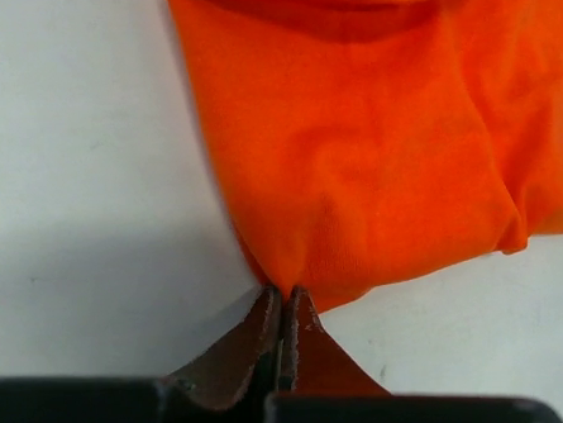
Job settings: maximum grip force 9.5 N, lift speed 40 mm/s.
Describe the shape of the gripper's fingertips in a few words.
tapered, narrowing to points
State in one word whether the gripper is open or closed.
closed
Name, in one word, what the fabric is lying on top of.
table
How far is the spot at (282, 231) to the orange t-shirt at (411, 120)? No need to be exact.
~62 millimeters
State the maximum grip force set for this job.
The maximum grip force is 9.5 N.
